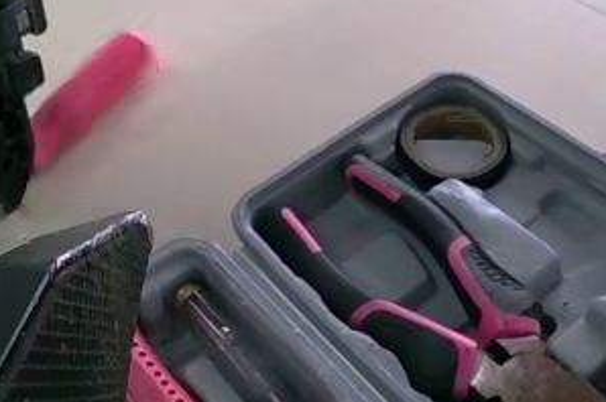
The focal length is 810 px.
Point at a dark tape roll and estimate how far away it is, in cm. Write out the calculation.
Location: (458, 143)
Edge pixels: (397, 146), (509, 146)
Size in the image = 509 − 397 = 112 px
Physical size ≈ 4.3 cm
Distance from the camera = focal length × physical size / size in the image = 810 × 4.3 / 112 = 31.1 cm
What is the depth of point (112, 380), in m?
0.089
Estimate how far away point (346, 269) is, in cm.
27.9
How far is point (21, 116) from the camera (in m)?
0.305
